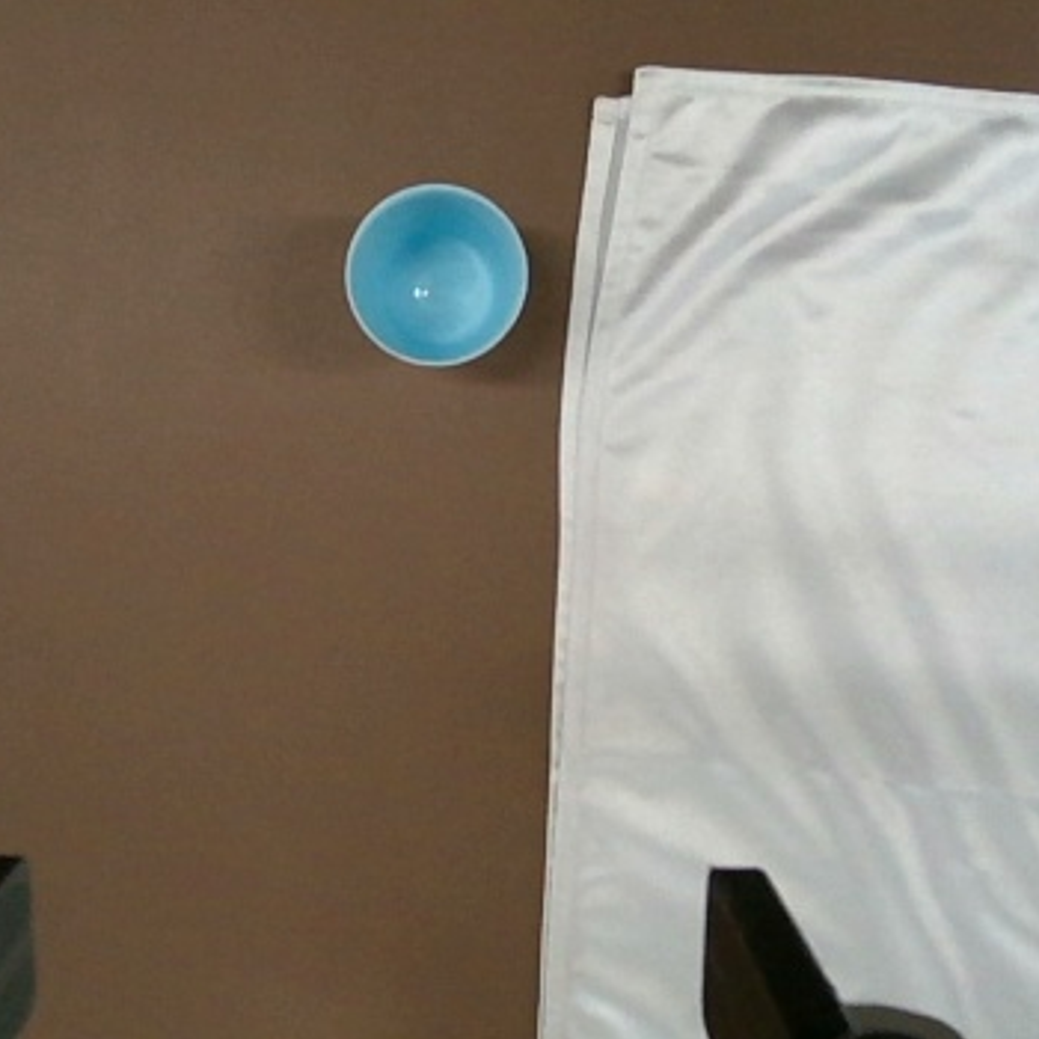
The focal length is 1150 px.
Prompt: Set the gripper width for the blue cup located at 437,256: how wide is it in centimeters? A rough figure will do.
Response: 8 cm

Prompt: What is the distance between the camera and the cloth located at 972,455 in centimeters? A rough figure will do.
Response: 57 cm

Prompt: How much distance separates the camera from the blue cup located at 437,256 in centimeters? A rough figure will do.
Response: 55 cm

